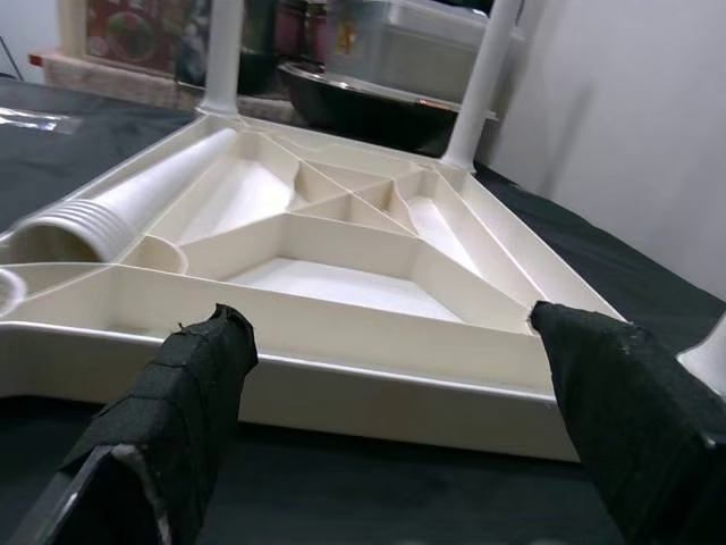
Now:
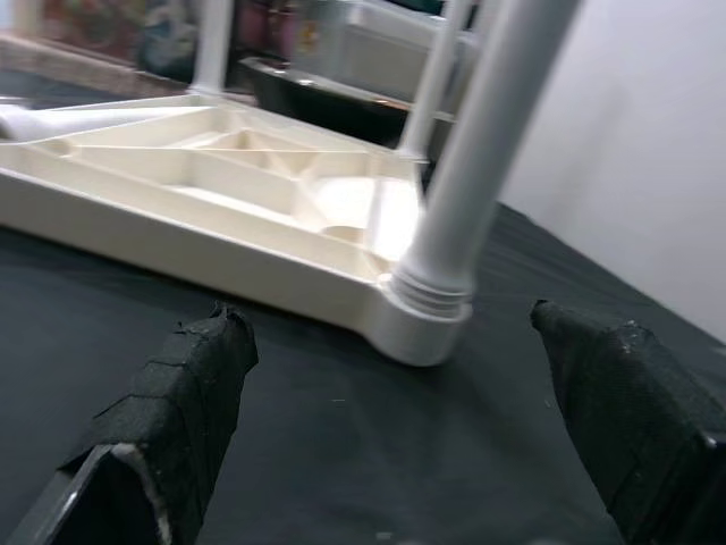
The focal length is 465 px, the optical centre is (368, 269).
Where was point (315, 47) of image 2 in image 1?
[354, 49]
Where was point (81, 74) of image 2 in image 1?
[123, 88]
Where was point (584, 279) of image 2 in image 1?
[655, 288]
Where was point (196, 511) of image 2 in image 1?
on the gripper
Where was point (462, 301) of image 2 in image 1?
hidden
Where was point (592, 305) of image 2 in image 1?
[670, 319]
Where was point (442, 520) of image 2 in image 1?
out of view
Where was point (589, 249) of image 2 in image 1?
[654, 252]
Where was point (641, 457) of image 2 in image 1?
on the gripper
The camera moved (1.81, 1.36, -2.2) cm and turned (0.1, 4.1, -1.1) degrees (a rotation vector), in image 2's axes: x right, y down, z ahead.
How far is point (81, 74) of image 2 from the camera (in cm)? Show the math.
Same point in image 1: (123, 88)
Lens distortion: small
Without the rotation = (123, 88) rotated by (-0.1, -4.1, 1.1) degrees = (83, 76)
Disparity in x = 83 - 81 = 2 px, too small to triangulate
Depth by eye ~ 92.4 cm
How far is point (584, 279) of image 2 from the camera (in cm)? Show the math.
Same point in image 1: (655, 288)
Lens distortion: small
Without the rotation = (655, 288) rotated by (-0.1, -4.1, 1.1) degrees = (611, 293)
Disparity in x = 611 - 584 = 27 px
Pixels from centre = 611 - 368 = 243 px
Depth = (focal length * move right - pixels from centre * move ahead) / disparity = (465 * 1.81 - 243 * (-2.2)) / 27 = (841.65 - (-534.6)) / 27 = 1376.25 / 27 = 51.0 cm
